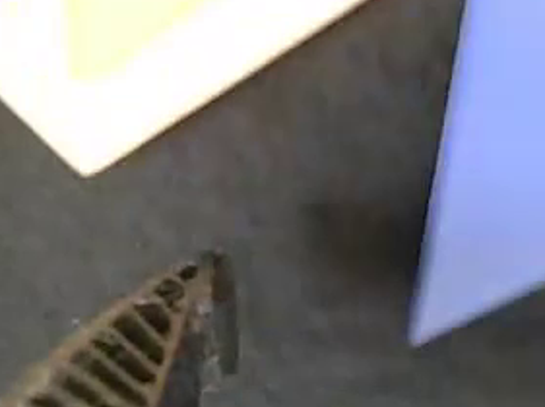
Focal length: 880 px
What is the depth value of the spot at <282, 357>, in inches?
6.3 inches
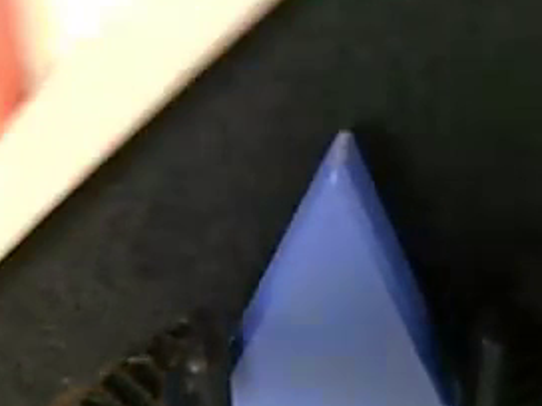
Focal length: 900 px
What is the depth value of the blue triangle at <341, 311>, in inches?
4.4 inches
